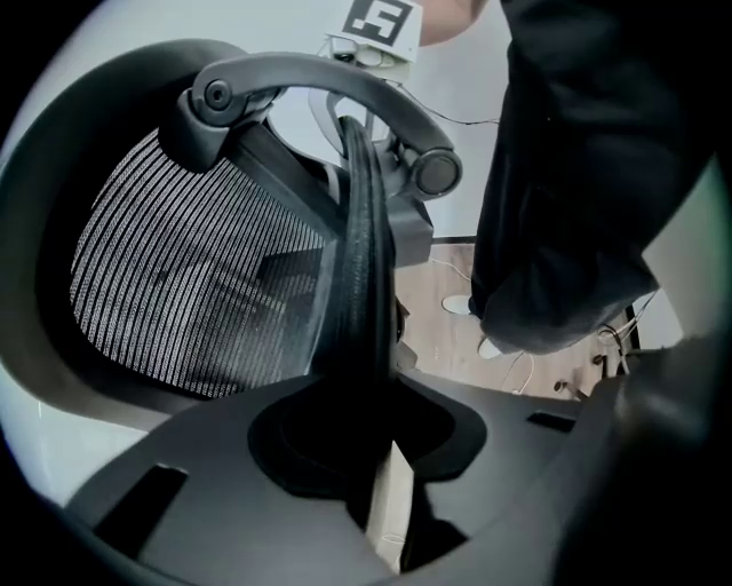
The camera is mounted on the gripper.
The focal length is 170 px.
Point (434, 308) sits 43.3in from the camera.
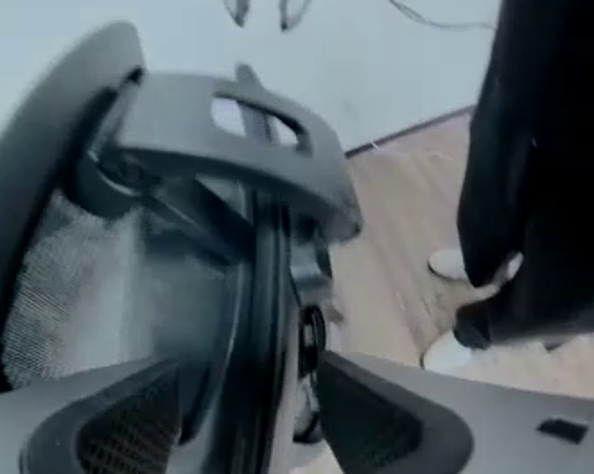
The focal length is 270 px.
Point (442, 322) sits 42.4in from the camera.
